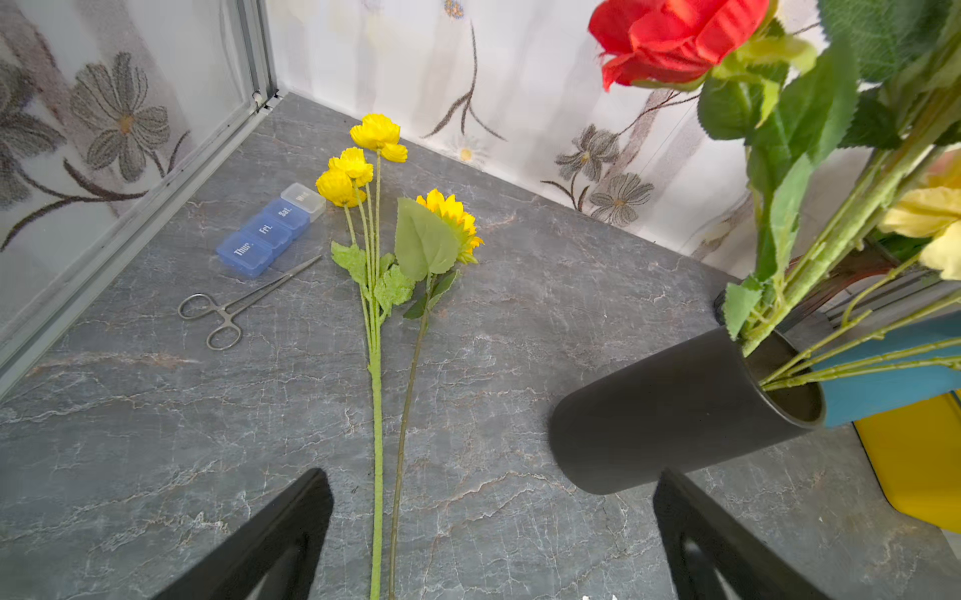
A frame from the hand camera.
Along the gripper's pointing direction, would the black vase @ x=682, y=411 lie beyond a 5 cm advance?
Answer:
yes
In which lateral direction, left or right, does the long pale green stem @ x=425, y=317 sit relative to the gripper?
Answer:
left
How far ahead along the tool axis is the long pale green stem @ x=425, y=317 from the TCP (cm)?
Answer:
23.8 cm
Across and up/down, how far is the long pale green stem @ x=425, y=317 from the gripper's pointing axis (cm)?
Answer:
6.4 cm left; 8.7 cm down
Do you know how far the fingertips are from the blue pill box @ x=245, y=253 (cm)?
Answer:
33.3 cm
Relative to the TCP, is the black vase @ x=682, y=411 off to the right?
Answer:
yes
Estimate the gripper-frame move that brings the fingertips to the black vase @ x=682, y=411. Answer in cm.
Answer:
12.9 cm right; 7.6 cm down; 10.5 cm forward
